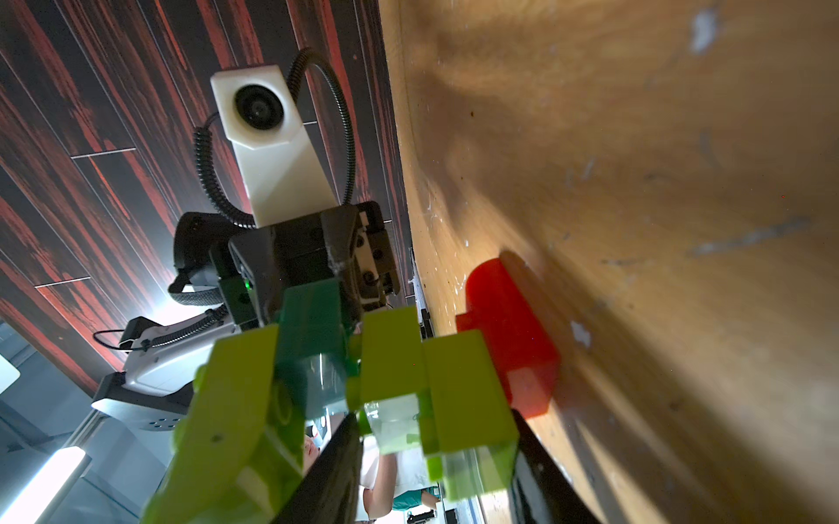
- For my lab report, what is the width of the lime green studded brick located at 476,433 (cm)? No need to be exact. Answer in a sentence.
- The true width of the lime green studded brick located at 476,433 is 2 centimeters.
